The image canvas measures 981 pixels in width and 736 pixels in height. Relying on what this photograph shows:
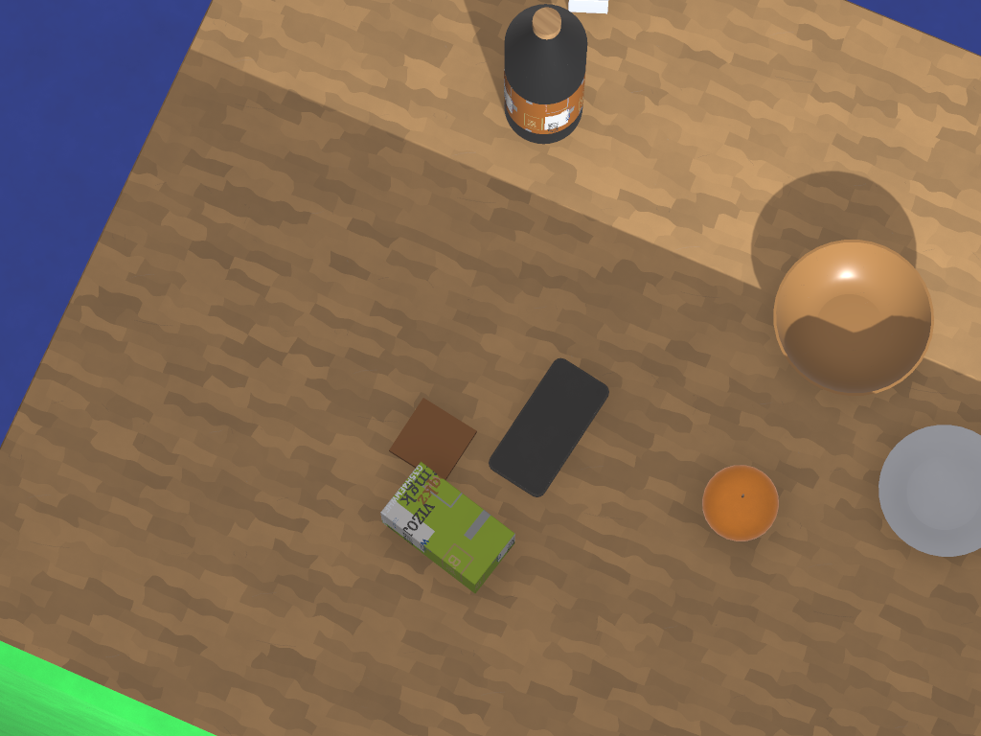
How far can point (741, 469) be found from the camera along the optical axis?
13.195 ft

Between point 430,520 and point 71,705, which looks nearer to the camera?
point 71,705

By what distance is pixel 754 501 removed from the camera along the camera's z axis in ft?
13.130

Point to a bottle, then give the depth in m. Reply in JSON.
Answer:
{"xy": [544, 73], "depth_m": 3.926}

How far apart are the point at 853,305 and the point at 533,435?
15.06 inches

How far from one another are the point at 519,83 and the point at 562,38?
94mm

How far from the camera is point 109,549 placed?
406.8cm

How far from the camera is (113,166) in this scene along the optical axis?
16.239 ft

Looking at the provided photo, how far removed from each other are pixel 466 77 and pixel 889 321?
1.789ft

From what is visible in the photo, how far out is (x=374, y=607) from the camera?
4054 millimetres

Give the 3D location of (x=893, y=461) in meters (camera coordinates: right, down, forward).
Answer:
(0.438, 0.102, 4.069)

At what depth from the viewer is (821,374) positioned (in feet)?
13.409

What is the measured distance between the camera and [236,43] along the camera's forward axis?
13.751ft

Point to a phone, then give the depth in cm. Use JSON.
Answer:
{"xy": [549, 427], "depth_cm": 408.8}

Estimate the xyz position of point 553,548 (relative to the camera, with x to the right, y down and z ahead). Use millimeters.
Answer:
(68, 196, 4067)

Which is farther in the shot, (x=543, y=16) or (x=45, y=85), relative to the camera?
(x=45, y=85)

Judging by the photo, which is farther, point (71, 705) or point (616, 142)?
point (616, 142)

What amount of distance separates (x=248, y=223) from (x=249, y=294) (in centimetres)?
8.1

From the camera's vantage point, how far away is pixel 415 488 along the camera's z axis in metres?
4.017
